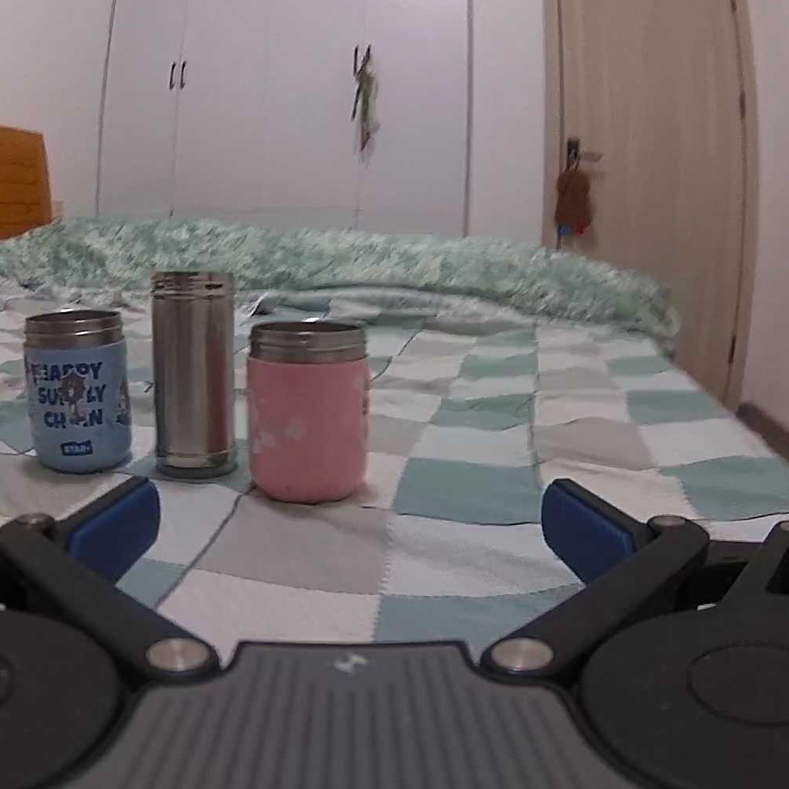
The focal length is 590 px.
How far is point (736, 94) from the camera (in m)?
1.84
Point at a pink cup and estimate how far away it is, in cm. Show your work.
Pixel: (307, 412)
Edge pixels: (247, 411), (368, 411)
Span in the image = 368 − 247 = 121 px
True span ≈ 7.6 cm
Distance = focal length × true span ÷ span in the image = 590 × 7.6 ÷ 121 = 37.1 cm
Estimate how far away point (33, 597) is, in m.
0.07
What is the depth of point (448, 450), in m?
0.46
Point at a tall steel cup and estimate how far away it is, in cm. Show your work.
Pixel: (195, 375)
Edge pixels: (153, 375), (234, 375)
Span in the image = 234 − 153 = 81 px
True span ≈ 5.8 cm
Distance = focal length × true span ÷ span in the image = 590 × 5.8 ÷ 81 = 42.2 cm
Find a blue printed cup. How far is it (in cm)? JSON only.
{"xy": [78, 392], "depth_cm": 37.2}
